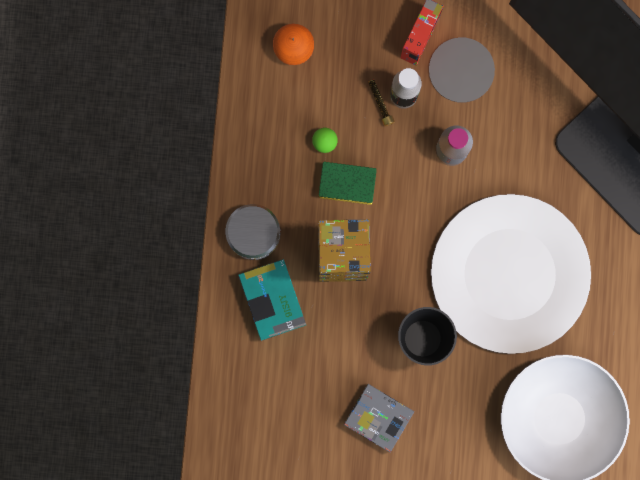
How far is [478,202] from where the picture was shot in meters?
2.40

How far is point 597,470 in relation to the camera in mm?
2326

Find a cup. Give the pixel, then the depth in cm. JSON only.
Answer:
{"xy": [427, 336], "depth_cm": 239.1}

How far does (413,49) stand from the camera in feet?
7.76

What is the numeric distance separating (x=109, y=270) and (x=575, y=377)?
131.1 cm

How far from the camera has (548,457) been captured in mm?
2365

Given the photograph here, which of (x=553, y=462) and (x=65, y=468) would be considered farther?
(x=65, y=468)

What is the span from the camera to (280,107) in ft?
7.98

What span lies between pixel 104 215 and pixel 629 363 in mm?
1389

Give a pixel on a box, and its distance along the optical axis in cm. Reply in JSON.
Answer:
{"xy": [344, 250], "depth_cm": 222.1}

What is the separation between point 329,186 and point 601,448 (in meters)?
0.58

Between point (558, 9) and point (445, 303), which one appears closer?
point (558, 9)

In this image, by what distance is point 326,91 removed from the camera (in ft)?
7.99

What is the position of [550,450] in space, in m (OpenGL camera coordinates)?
(0.358, -0.327, -2.372)

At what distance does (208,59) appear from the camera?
3.40 metres

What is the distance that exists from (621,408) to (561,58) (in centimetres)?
54.4

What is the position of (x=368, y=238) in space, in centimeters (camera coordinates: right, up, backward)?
(7.1, 0.2, -222.3)

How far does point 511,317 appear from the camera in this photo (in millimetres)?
2395

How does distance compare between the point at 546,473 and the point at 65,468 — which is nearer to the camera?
the point at 546,473
